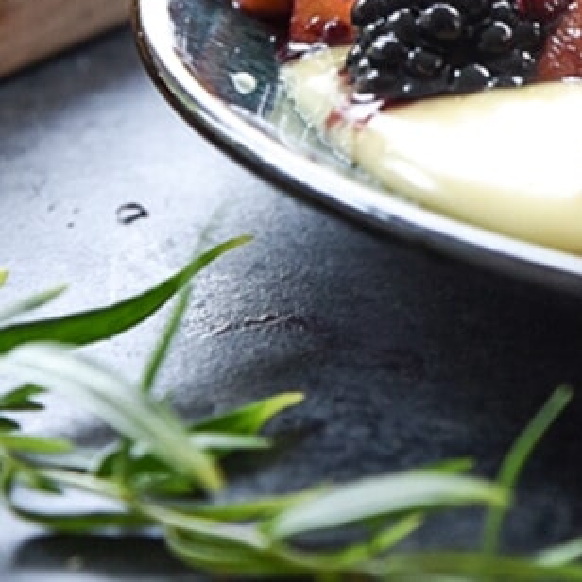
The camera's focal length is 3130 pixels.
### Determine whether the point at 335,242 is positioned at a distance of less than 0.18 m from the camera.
No.

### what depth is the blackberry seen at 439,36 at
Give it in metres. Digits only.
0.412

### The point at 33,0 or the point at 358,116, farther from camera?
point at 33,0

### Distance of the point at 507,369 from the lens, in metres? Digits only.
0.394

